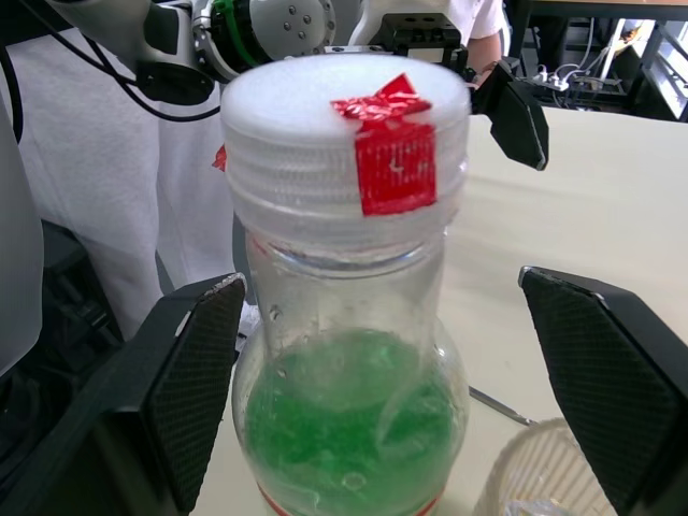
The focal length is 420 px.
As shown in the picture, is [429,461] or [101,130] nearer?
[429,461]

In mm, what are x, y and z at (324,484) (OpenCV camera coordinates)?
(-5, 52, 95)

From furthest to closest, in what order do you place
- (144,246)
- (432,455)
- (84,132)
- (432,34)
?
1. (144,246)
2. (84,132)
3. (432,34)
4. (432,455)

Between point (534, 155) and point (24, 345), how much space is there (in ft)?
1.049

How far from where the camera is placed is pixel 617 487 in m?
0.068

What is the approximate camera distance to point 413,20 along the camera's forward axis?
9.53 inches

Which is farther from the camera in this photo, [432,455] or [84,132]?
[84,132]

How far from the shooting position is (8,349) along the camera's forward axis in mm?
255

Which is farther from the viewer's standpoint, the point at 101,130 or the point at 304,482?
the point at 101,130

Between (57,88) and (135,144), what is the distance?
12.7 centimetres

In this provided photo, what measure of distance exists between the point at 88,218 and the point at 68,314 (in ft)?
0.568

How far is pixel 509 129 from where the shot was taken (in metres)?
0.212

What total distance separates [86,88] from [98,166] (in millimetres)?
110

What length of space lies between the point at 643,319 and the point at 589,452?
26mm

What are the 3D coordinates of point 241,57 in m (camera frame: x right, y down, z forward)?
(-0.069, -0.131, 0.277)

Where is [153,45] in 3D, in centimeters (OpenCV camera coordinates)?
(-12.3, -13.4, 26.7)

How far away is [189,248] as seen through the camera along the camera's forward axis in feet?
3.079

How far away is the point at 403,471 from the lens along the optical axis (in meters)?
0.095

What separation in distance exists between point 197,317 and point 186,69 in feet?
0.843

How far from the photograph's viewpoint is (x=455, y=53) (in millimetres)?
233

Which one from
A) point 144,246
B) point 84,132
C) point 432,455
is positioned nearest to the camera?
point 432,455

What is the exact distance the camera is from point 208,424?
0.246ft

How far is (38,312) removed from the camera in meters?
0.270
